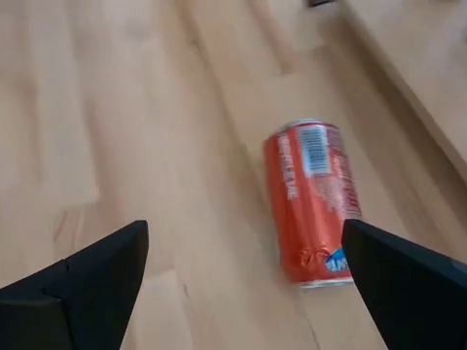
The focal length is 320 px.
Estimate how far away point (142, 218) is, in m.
0.28
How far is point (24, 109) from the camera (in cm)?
31.9
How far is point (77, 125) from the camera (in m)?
0.31
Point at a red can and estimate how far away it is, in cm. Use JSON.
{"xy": [313, 197], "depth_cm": 22.3}
